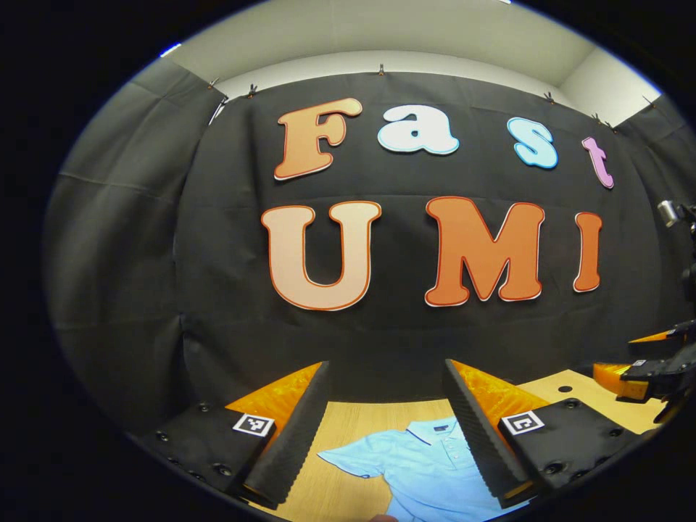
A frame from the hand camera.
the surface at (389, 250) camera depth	57.5 centimeters
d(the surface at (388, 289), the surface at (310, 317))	23.7 centimeters
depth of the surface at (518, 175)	49.7 centimeters
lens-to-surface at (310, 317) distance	62.9 centimeters
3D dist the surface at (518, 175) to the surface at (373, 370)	78.9 centimeters
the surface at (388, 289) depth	58.3 centimeters
